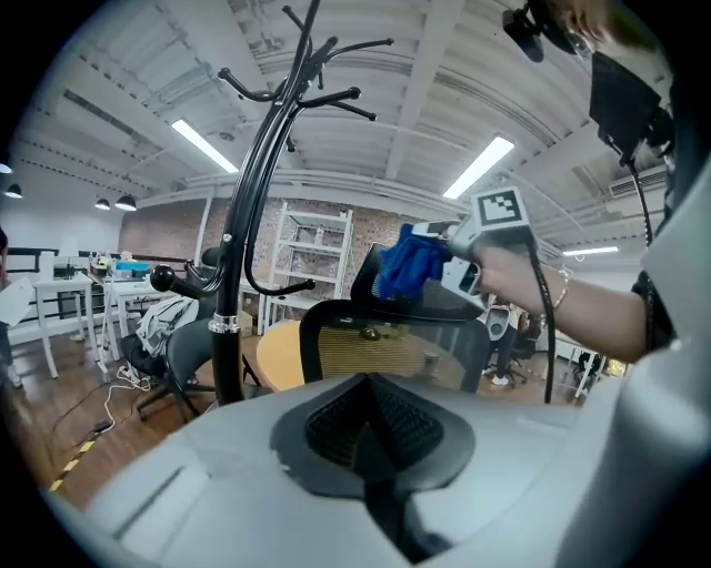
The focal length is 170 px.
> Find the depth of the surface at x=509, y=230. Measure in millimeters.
152 mm
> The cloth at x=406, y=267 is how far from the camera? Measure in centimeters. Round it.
28 cm
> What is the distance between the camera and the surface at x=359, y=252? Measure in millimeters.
2843 mm
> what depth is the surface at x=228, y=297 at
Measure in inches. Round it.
8 in
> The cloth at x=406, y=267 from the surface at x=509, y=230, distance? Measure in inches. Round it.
6 in
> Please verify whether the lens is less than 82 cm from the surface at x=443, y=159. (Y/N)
N
